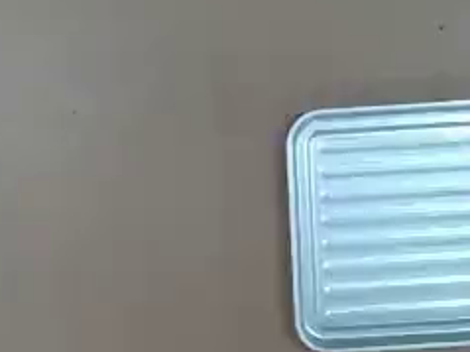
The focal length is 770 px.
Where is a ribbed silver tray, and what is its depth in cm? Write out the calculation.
Location: (449, 221)
Edges: (446, 103), (459, 344)
Size in pixels = sqrt((459 - 446)^2 + (344 - 103)^2) = 241 px
True size ≈ 19.8 cm
Depth = focal length * true size / size in pixels = 770 * 19.8 / 241 = 63.3 cm
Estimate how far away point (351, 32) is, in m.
0.60
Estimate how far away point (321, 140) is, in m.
0.60
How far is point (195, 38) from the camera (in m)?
0.60
